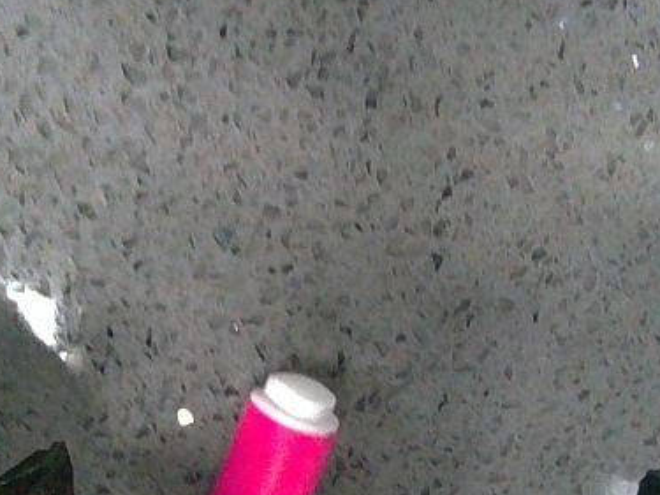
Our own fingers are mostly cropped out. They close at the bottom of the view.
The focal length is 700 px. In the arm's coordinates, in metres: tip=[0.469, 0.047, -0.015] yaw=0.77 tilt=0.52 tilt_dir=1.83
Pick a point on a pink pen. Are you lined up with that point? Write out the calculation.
Pink pen: at (289, 423)
Where the gripper would land: (334, 466)
Offset right in the picture ~ -0.007 m
Offset up in the picture ~ 0.007 m
Picture right, in the arm's axes = (cos(yaw), sin(yaw)) = (cos(0.77), sin(0.77)) = (0.718, 0.696)
Picture up, in the arm's axes = (-sin(yaw), cos(yaw)) = (-0.696, 0.718)
Move = offset right * picture right + offset up * picture up = -0.007 * (0.718, 0.696) + 0.007 * (-0.696, 0.718) = (-0.010, 0.000) m
Goal = tip + move = (0.469, 0.047) + (-0.010, 0.000) = (0.459, 0.047) m
Distance to move = sqrt((-0.010)**2 + 0.000**2) = 0.010 m
Lined up (within 0.02 m)? 0.010 < 0.02, so yes
